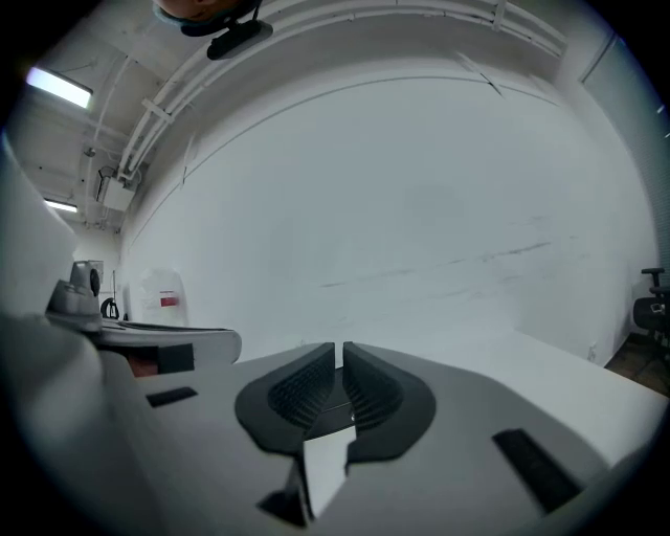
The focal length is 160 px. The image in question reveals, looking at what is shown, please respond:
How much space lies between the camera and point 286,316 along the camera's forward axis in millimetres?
619

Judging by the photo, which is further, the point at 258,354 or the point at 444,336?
the point at 258,354

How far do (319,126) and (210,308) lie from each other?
1144 mm

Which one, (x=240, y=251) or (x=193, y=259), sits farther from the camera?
(x=193, y=259)

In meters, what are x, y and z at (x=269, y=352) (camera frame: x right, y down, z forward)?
(-0.304, 0.392, 0.631)

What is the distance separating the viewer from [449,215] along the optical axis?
489 mm

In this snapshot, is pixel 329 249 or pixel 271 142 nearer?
pixel 329 249

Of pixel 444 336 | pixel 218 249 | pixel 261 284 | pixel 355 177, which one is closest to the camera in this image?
pixel 444 336

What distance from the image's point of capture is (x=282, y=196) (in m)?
0.663

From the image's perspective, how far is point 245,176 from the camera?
740 mm

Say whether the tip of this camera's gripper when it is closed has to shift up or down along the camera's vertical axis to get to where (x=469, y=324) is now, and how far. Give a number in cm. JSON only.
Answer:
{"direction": "down", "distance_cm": 15.4}

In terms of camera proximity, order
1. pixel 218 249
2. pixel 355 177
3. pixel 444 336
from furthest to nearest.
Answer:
pixel 218 249
pixel 355 177
pixel 444 336

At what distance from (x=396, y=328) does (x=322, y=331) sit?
0.270 metres

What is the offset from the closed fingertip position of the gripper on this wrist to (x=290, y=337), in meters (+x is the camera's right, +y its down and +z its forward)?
(-0.186, 0.246, 0.502)

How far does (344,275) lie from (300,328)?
0.906 feet

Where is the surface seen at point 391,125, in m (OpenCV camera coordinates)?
(0.246, -0.642, 0.562)

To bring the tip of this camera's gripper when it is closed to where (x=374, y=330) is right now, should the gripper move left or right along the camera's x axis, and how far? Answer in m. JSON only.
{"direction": "right", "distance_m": 0.139}

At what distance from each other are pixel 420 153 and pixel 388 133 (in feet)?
0.561

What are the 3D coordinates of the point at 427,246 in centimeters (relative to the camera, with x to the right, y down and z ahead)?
(31.4, -6.6, 50.4)

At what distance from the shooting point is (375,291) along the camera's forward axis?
540 mm

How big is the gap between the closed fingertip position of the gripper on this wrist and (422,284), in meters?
0.495

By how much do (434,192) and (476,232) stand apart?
0.216 metres

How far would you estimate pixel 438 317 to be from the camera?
18.84 inches

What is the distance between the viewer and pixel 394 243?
21.03 inches

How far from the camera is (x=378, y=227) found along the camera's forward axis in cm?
55.1

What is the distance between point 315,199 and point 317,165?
0.554ft

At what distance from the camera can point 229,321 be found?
0.701 metres
